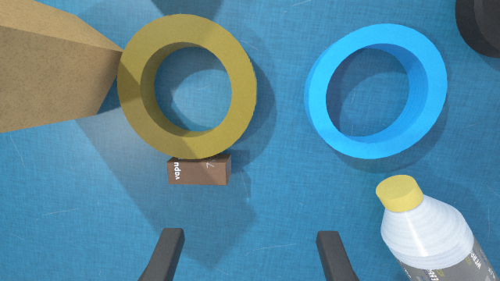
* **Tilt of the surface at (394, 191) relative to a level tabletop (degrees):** 90°
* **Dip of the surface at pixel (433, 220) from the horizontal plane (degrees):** 38°
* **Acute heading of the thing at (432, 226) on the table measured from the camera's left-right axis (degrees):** 55°
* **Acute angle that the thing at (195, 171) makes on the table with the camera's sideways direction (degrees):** 0°
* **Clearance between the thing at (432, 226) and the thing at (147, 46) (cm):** 12 centimeters
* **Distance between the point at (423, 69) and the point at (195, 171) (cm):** 20 centimeters
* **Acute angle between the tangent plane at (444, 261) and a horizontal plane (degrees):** 9°
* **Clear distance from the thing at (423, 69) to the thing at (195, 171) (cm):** 8 centimeters
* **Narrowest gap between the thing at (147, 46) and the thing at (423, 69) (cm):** 4 centimeters
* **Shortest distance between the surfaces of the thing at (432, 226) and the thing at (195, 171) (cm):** 13 centimeters
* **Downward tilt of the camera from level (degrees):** 75°
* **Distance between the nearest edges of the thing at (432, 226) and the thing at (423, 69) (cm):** 2 centimeters
